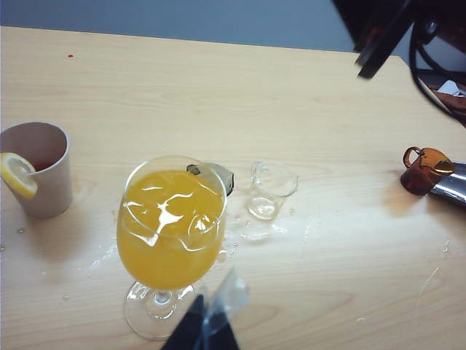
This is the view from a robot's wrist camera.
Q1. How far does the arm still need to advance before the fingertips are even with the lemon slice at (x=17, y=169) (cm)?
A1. Roughly 20.2 cm.

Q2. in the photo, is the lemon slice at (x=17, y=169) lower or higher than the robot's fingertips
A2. Higher.

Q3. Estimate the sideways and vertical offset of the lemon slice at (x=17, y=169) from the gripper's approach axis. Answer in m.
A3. 0.195 m left, 0.063 m down.

